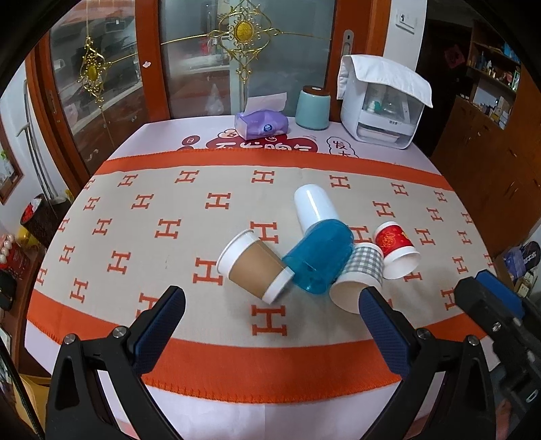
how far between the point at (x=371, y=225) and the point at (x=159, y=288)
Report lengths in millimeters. 393 mm
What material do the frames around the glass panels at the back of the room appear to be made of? The frames appear to be made of wood.
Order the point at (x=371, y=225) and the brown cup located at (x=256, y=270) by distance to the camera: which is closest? the brown cup located at (x=256, y=270)
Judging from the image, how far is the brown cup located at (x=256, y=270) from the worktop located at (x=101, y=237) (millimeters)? 340 mm
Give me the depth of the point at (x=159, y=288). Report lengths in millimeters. 276 mm
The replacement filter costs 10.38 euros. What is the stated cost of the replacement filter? The replacement filter costs 10.38 euros.
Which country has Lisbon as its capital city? Portugal
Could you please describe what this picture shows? The picture shows several cups of different colours lying on their sides on a patterned table with red bands, with a black gripper in the foreground and wood-framed glass panels behind.
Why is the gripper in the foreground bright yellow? The gripper in the foreground is not bright yellow; it is black.
